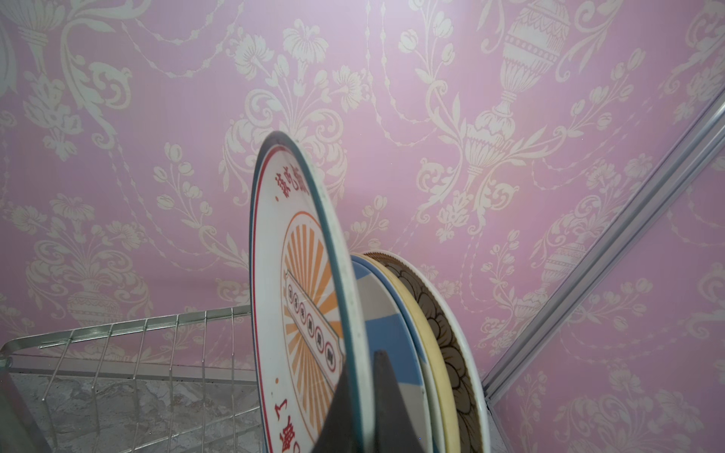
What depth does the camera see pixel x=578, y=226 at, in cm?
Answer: Around 47.5 centimetres.
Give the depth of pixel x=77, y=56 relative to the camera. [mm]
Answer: Around 284 millimetres.
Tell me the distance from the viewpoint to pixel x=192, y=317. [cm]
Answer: Around 25.4 centimetres.
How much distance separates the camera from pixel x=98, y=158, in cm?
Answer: I'd say 33.5 centimetres.
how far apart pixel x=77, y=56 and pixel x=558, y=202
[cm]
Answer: Estimated: 69.8 centimetres.
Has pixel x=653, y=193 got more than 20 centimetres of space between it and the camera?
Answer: yes
